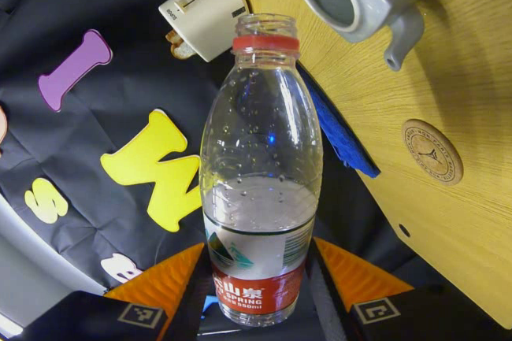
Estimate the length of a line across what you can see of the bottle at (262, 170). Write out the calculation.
True size ≈ 5.2 cm
Endpoints: (200, 168), (321, 172)
Size in pixels = √((321 − 200)² + (172 − 168)²) = 121 px
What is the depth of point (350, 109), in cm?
45.8
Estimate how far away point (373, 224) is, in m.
0.675
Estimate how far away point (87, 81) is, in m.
0.580
